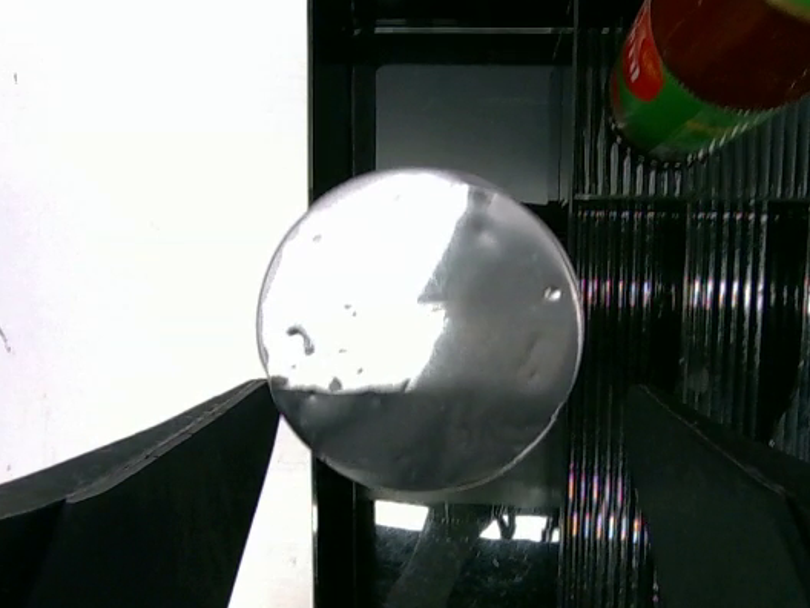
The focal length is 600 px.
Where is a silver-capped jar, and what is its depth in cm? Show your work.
Pixel: (421, 350)
Endpoints: (277, 251), (557, 410)
Apparent span = √((557 - 277)² + (410 - 251)²) = 322 px
Physical span ≈ 5.4 cm
Distance = focal length × physical span / apparent span = 600 × 5.4 / 322 = 10.1 cm
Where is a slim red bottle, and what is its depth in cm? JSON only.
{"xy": [726, 57], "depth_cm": 13.7}
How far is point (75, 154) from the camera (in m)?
0.257
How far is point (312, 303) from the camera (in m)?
0.099
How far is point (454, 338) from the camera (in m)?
0.098
